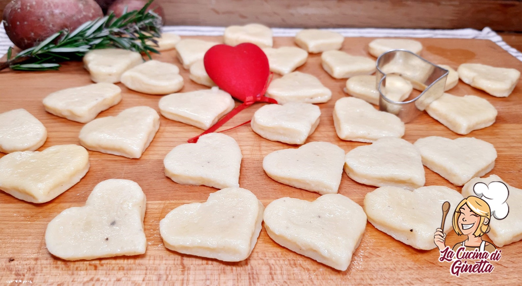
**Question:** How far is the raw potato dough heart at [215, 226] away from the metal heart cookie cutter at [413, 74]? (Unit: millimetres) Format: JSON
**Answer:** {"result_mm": 229}

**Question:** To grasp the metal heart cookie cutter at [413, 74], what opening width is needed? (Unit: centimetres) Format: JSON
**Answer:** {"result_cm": 5.5}

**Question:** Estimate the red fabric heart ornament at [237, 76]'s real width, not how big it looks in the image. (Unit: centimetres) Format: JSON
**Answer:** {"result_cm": 4.9}

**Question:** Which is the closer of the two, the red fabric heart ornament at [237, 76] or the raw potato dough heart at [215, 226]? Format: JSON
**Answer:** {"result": "raw potato dough heart"}

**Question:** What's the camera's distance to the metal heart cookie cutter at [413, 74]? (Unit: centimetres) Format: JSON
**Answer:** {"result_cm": 40.0}

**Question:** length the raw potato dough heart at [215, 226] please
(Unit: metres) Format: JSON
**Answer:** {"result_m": 0.053}

